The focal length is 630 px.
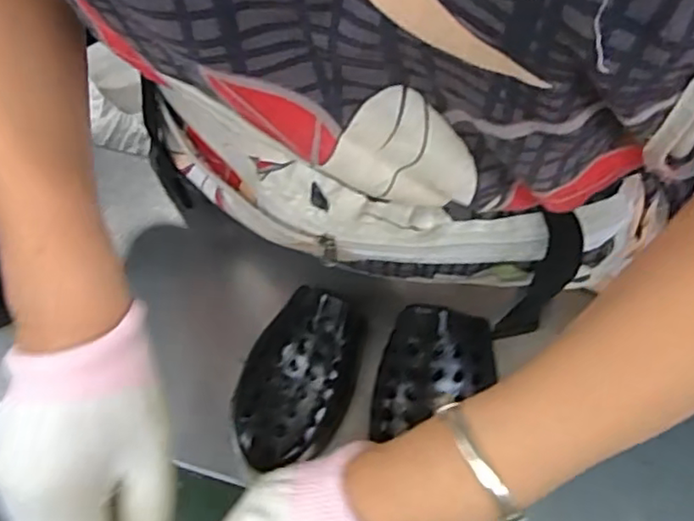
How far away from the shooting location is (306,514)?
0.25 m

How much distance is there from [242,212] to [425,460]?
0.22 metres

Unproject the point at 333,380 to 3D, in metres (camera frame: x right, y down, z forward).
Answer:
(-0.010, 0.083, 0.433)

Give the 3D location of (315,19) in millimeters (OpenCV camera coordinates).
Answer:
(-10, -72, 189)

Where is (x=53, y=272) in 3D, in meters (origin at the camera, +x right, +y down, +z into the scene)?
(-0.126, 0.005, 0.270)

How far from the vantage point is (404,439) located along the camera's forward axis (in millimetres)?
259

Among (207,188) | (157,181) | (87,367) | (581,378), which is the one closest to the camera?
(581,378)

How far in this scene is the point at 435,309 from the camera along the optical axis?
389 millimetres

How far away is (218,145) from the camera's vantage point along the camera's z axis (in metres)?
0.37

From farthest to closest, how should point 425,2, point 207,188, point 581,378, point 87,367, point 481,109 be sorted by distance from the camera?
point 207,188
point 87,367
point 581,378
point 481,109
point 425,2

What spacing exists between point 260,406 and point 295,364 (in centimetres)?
3.7

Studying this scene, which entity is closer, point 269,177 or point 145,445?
point 145,445

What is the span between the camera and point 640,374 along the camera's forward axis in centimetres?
23.1

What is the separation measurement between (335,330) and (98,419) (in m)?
0.20

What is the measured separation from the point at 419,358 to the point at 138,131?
0.31 metres

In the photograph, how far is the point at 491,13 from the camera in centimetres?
14.7

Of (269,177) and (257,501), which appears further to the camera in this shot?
(269,177)

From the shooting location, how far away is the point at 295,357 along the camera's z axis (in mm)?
433

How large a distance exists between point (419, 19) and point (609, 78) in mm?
50

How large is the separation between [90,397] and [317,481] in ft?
0.32

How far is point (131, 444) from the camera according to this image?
0.26 meters

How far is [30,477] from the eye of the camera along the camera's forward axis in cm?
24.5

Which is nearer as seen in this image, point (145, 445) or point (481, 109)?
point (481, 109)
